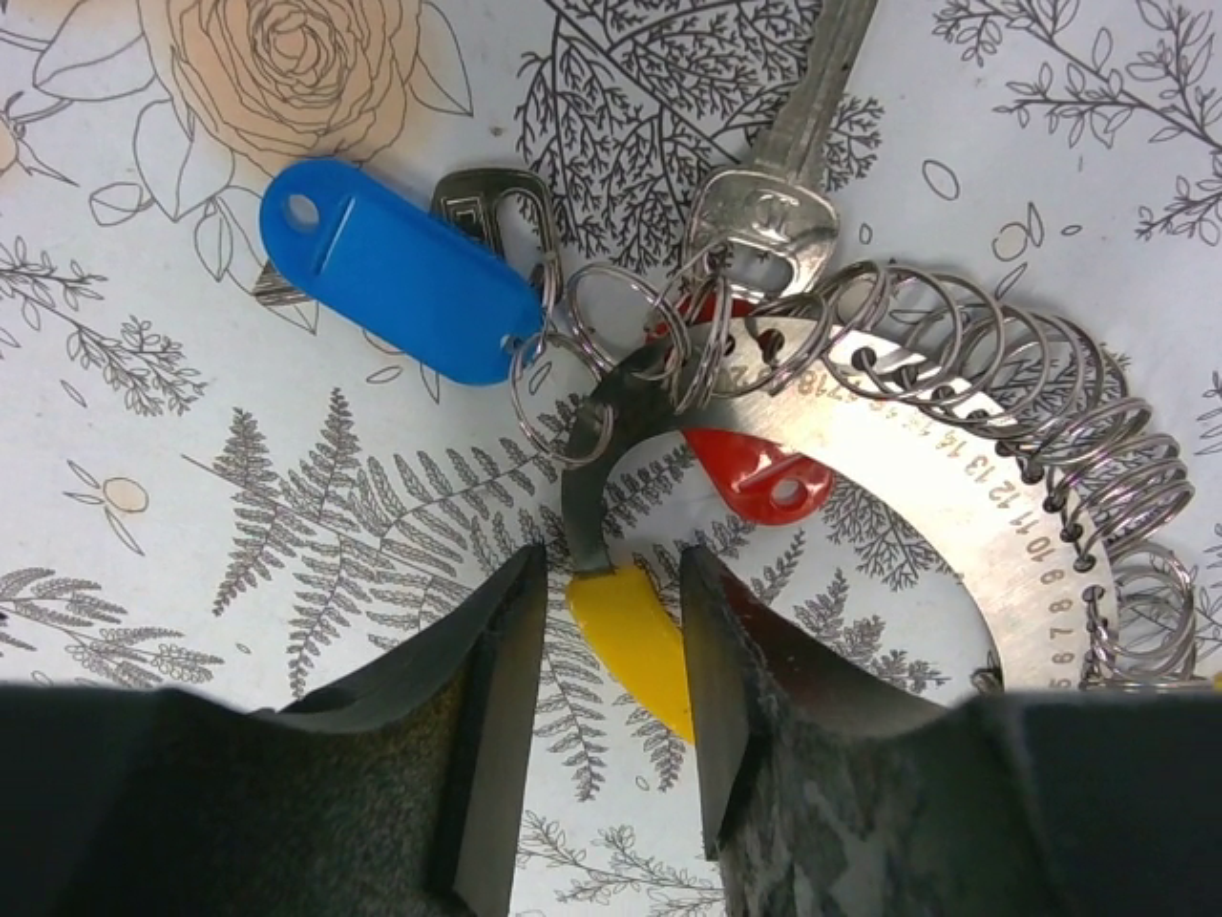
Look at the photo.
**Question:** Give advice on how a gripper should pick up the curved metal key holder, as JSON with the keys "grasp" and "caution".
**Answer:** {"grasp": "Close the jaws on the yellow section of the curved holder and lift slowly.", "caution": "Keep the jaws clear of the loose rings, which could snag, and expect the attached keys and tags to swing."}

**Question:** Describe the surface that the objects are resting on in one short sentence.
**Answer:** The objects rest on a white surface printed with line drawings of flowers, ferns and branches.

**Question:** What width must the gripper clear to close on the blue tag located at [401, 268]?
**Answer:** 0.02 m

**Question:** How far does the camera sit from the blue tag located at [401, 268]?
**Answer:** 0.12 m

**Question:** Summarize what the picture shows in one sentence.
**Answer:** Two dark gripper jaws reach toward a curved, numbered metal holder with a yellow section, which has many metal rings along with keys and blue and red plastic tags, on a botanical-print surface.

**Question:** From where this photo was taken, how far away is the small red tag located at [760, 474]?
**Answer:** 0.14 m

